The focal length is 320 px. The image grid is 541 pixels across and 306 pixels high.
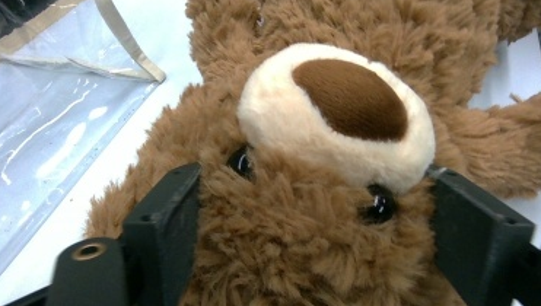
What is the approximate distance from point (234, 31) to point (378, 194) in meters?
0.118

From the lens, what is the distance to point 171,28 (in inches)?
13.69

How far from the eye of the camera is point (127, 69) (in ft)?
0.972

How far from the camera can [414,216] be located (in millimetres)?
85

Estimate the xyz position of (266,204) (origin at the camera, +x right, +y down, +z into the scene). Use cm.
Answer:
(-0.1, 1.4, 8.3)

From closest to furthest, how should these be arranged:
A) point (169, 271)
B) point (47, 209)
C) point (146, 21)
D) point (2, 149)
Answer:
point (169, 271), point (47, 209), point (2, 149), point (146, 21)

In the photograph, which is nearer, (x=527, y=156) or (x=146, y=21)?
(x=527, y=156)

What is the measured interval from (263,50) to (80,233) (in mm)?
165

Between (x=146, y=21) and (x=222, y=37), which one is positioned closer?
(x=222, y=37)

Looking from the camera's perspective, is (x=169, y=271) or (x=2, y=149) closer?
(x=169, y=271)

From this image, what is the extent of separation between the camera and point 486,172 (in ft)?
0.390

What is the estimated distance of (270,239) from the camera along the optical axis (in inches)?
3.19

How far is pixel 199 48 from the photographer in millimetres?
168

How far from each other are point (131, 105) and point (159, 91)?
0.087 ft

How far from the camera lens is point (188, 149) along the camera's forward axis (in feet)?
0.317

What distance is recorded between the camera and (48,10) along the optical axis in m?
0.395

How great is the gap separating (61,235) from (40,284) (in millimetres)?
31

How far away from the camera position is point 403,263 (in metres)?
0.081

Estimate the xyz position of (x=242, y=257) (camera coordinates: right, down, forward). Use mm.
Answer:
(-7, 27, 82)

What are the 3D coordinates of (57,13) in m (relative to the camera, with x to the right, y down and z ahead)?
(-0.256, -0.167, 0.392)

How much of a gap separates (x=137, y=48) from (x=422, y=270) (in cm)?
26.9

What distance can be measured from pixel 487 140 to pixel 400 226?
0.241ft

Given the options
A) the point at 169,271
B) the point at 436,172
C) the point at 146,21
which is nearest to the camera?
the point at 169,271
